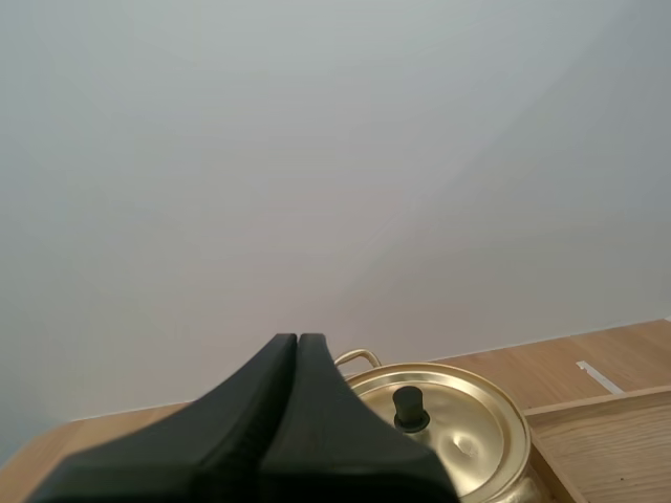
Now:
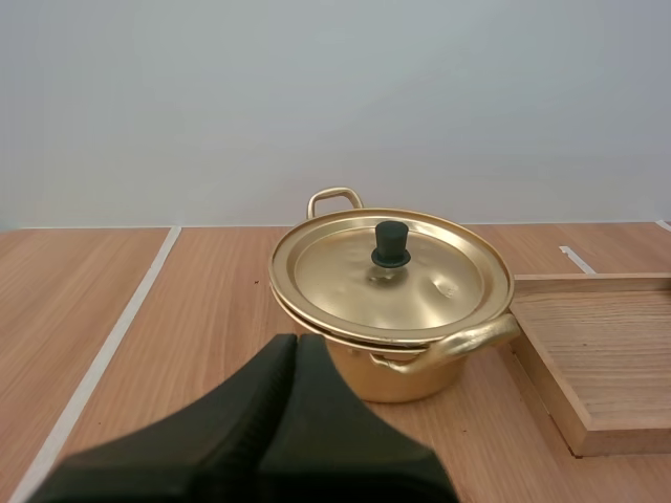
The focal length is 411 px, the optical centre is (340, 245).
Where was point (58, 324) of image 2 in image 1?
out of view
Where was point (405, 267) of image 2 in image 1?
[426, 429]
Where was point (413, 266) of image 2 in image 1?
[434, 427]
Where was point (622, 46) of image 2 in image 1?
[577, 181]
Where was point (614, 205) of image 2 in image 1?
[620, 311]
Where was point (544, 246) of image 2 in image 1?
[562, 365]
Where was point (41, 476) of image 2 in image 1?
out of view
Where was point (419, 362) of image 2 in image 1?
out of view
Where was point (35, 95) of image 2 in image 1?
[88, 304]
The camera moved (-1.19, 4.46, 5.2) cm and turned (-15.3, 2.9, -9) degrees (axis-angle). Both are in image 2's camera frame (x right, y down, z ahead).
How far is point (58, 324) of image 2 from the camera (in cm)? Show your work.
Same point in image 1: out of view, so can't triangulate
Depth ≈ 33.7 cm
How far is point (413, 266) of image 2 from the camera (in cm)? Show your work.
Same point in image 1: (434, 427)
Lens distortion: small
With the camera's turn undone = (434, 427) rotated by (15.3, -2.9, 9) degrees = (387, 316)
Parallax in y = 316 − 266 = 50 px
Pixels from centre = 316 − 245 = 71 px
Depth = (focal length × move down − pixels from centre × move ahead) / parallax = (411 × 4.46 − 71 × 5.2) / 50 = (1833.06 − 369.2) / 50 = 1463.86 / 50 = 29.3 cm
